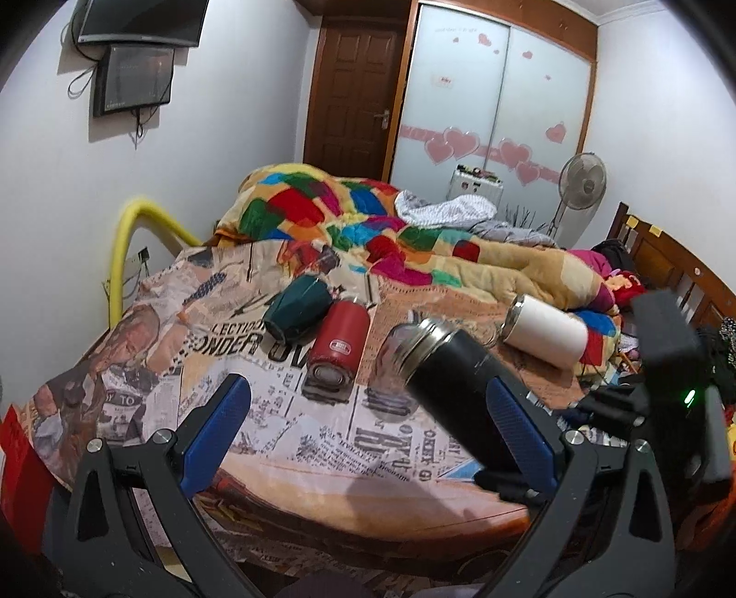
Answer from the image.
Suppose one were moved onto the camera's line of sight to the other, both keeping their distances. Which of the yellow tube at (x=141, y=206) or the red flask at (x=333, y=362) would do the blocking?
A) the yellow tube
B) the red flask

B

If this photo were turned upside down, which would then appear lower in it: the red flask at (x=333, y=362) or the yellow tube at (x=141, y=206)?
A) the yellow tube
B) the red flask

A

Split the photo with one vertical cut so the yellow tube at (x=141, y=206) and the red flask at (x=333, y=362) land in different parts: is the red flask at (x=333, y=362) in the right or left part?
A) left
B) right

B

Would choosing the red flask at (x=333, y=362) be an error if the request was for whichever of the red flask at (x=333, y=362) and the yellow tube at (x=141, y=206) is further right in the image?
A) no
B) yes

A

